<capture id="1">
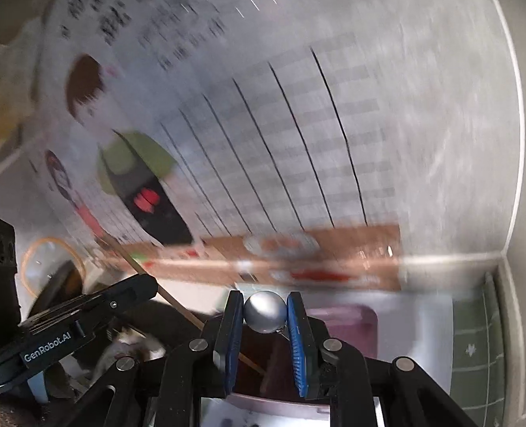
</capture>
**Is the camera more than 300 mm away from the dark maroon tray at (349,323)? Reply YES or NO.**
NO

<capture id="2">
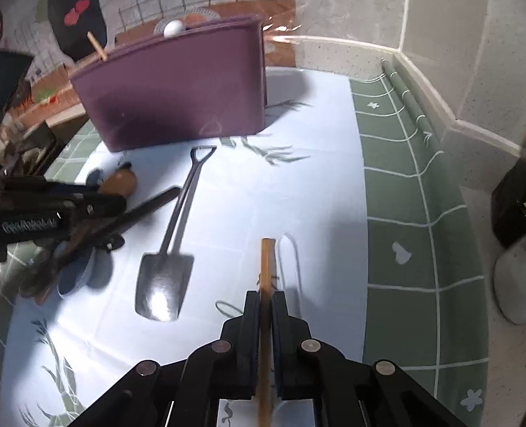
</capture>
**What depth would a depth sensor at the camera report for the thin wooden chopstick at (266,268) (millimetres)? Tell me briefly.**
That's 136 mm.

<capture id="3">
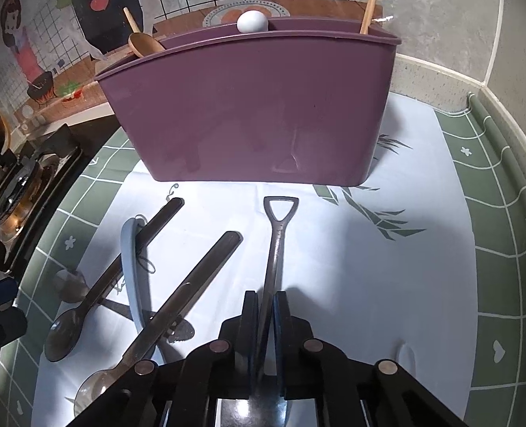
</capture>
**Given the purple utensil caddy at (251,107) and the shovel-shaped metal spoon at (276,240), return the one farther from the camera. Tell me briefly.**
The shovel-shaped metal spoon sits farther back.

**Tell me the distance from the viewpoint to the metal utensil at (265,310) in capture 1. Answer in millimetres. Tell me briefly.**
110 mm, roughly.

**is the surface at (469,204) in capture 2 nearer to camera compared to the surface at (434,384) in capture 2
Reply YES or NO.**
NO

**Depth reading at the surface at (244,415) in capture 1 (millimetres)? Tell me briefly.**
The camera is 228 mm from the surface at (244,415) in capture 1.

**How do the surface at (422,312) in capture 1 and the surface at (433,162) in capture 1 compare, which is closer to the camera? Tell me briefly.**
The surface at (433,162) in capture 1, it seems.

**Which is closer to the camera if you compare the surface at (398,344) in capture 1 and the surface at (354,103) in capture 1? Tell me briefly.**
The surface at (354,103) in capture 1, by the look of it.

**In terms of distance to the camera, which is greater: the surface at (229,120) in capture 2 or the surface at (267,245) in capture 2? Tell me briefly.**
The surface at (229,120) in capture 2, it's more distant.

